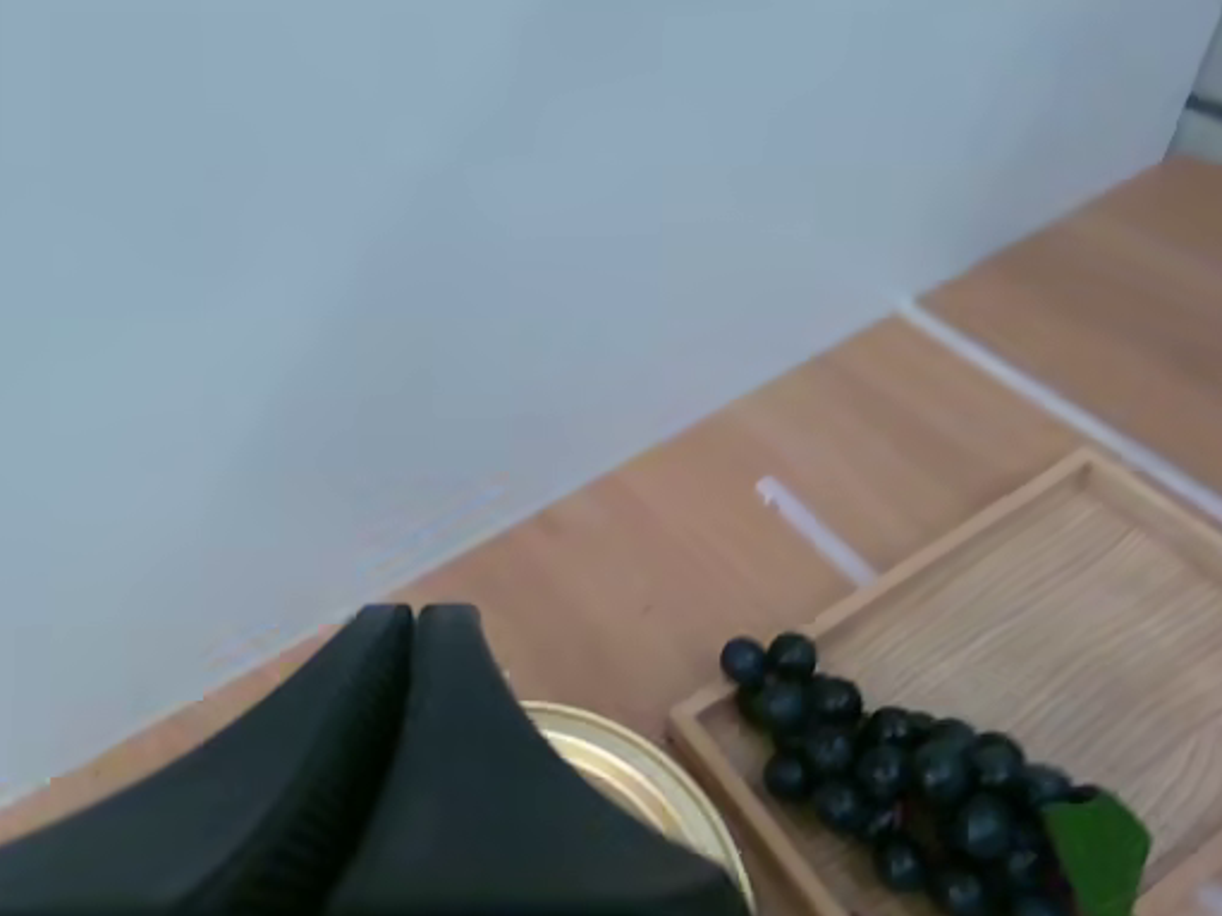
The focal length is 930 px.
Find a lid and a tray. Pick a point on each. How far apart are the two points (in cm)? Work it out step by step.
Lid: at (613, 756), depth ≈ 34.7 cm
Tray: at (1086, 623), depth ≈ 42.1 cm
Gap in the image plane ≈ 22.6 cm
Depth gap = 42.1 − 34.7 = 7.4 cm
Straight-line distance = √(gap in the image plane² + depth gap²) = √(22.6² + 7.4²) = 23.8 cm
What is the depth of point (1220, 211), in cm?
61.1
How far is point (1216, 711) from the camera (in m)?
0.386
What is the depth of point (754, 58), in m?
0.412
